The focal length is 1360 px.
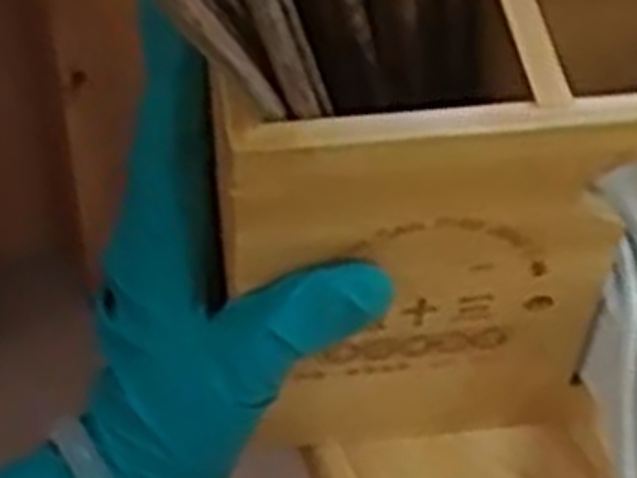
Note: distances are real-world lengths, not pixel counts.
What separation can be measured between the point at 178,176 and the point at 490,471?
0.144 m

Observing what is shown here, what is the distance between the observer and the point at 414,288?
0.392m

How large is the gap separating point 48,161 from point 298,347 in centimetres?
90.7

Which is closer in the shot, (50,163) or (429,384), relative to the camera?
(429,384)

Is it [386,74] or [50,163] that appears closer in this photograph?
[386,74]

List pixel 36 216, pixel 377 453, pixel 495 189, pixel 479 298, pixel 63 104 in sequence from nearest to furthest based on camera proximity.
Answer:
pixel 495 189
pixel 479 298
pixel 377 453
pixel 63 104
pixel 36 216

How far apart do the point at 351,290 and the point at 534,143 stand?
0.202 ft

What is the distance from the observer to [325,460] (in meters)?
0.449

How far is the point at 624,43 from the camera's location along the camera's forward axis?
1.417 ft

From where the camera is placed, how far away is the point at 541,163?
357 mm

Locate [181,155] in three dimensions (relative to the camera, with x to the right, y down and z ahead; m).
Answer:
(-0.041, -0.025, 0.405)

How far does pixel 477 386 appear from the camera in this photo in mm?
436

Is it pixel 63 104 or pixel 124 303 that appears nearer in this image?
pixel 124 303

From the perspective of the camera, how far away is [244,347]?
1.255ft

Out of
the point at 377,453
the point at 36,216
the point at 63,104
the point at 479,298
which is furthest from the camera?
the point at 36,216

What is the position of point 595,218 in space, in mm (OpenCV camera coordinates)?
(77, -6, 383)

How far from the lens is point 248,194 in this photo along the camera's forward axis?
346 millimetres

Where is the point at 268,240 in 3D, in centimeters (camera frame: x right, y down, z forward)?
(-1.3, 0.0, 36.2)

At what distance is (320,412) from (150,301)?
0.221 feet

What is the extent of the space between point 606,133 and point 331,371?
0.380 ft

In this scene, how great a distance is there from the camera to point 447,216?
0.369 m

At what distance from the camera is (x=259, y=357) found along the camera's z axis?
38.1 centimetres

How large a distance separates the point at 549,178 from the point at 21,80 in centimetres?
83.5
